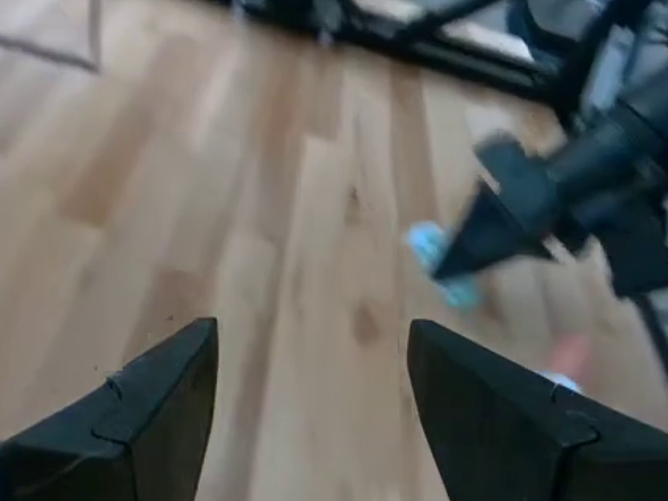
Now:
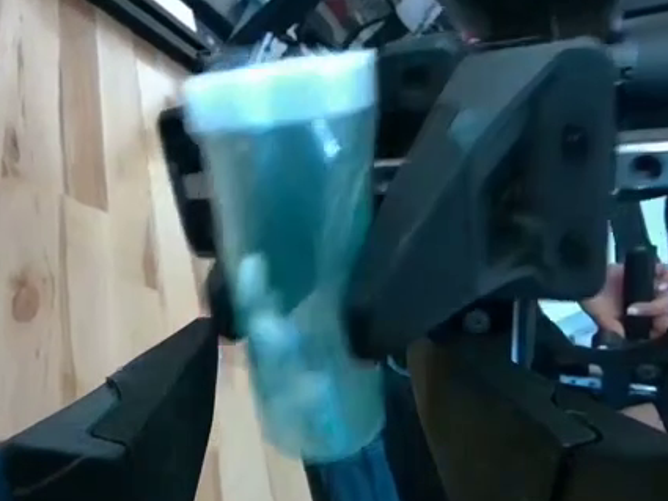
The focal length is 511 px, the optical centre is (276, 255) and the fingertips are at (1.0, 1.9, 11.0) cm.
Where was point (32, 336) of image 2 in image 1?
[371, 357]
